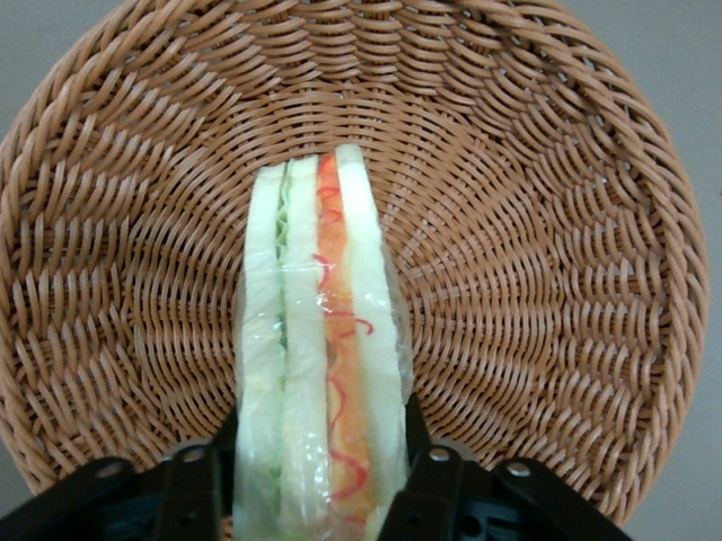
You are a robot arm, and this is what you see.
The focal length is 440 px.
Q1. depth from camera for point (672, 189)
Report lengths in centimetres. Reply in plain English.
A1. 17 centimeters.

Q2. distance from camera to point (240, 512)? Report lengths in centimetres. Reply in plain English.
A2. Roughly 12 centimeters from the viewpoint.

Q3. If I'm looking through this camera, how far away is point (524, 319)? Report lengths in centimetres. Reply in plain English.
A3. Somewhere near 22 centimeters.

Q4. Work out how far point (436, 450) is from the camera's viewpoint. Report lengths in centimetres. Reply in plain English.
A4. Point (436, 450) sits about 12 centimeters away.

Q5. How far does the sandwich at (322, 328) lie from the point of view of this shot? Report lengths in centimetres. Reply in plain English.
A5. 14 centimeters.

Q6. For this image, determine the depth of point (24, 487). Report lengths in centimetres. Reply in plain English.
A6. It's 24 centimeters away.

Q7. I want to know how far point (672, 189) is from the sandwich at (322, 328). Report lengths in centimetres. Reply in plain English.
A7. Looks like 15 centimeters.

